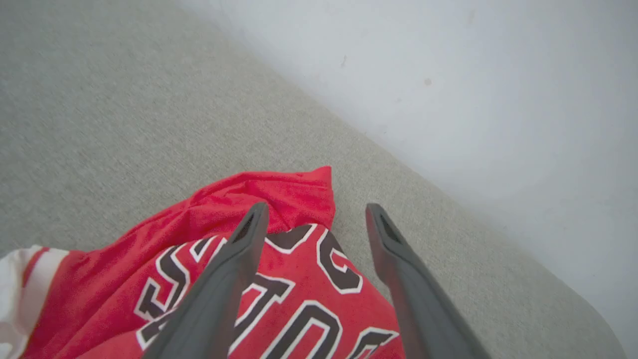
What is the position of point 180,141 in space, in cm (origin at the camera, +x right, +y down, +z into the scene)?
(-12.2, -4.9, 21.2)

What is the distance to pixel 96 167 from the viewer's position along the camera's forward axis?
0.181m

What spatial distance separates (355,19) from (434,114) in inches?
7.34

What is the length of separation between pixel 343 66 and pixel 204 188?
1.116ft

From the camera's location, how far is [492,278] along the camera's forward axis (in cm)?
21.4

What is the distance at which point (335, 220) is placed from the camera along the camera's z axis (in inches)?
8.14

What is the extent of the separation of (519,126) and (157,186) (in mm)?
434

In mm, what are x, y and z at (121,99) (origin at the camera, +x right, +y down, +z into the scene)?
(-188, -93, 224)

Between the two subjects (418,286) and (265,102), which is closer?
(418,286)

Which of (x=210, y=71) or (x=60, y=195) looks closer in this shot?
(x=60, y=195)

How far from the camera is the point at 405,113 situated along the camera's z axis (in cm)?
40.7

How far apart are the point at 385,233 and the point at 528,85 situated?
34.7cm

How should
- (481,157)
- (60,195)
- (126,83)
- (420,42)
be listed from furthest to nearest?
(481,157) → (420,42) → (126,83) → (60,195)

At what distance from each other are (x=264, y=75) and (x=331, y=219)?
0.731 ft

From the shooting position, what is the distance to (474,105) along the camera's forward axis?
0.344 m

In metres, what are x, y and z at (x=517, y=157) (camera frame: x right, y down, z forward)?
(0.293, -0.060, 0.356)

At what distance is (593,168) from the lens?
12.18 inches

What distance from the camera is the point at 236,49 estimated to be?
0.333m

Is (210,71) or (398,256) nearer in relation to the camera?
(398,256)

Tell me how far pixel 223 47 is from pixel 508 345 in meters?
0.448

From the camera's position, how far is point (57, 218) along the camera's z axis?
156 mm

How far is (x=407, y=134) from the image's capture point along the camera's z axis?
0.429 metres

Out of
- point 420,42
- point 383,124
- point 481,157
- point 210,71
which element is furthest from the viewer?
point 383,124
